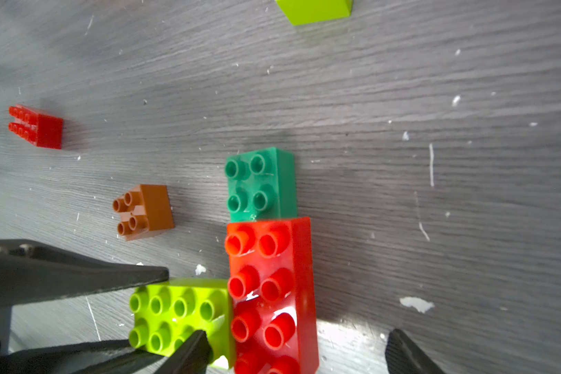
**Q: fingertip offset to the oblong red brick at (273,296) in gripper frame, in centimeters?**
1.2 centimetres to the left, 1.8 centimetres up, 0.4 centimetres forward

